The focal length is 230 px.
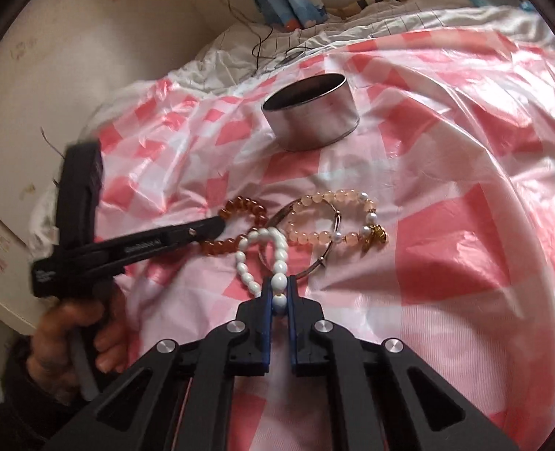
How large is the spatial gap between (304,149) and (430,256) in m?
0.158

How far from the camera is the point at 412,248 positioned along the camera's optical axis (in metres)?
0.103

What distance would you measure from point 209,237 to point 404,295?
15.9cm

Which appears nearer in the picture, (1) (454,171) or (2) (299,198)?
(1) (454,171)

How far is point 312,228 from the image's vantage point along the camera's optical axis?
153 mm

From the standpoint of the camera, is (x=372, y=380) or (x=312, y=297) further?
(x=312, y=297)

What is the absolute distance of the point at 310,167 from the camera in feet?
0.611

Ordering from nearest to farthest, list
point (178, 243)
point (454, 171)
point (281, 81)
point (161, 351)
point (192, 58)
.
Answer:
point (161, 351) → point (454, 171) → point (178, 243) → point (281, 81) → point (192, 58)

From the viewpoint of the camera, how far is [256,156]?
244 mm

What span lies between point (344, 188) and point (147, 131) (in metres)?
0.427

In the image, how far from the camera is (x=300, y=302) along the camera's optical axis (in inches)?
3.81

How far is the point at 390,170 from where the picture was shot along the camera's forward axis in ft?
0.456

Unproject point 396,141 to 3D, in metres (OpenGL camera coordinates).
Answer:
(0.092, 0.066, -0.149)

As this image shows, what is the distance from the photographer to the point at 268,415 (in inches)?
3.06

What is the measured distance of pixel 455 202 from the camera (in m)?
0.091

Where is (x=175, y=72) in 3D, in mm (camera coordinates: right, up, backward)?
(-328, 488, -543)

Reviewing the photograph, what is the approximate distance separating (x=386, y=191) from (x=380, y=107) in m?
0.108
